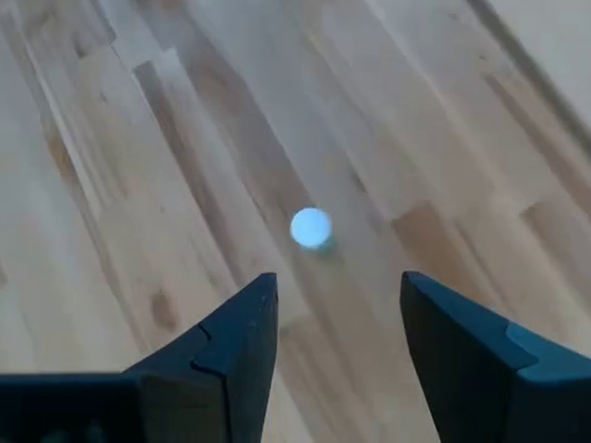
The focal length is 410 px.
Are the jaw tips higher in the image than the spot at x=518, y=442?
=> yes
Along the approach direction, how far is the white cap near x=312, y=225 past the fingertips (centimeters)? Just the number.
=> 15.8
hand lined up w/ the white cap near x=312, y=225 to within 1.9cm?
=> no
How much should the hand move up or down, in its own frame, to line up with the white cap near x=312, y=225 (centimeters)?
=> 4.4 down
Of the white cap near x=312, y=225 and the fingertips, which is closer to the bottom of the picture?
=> the fingertips
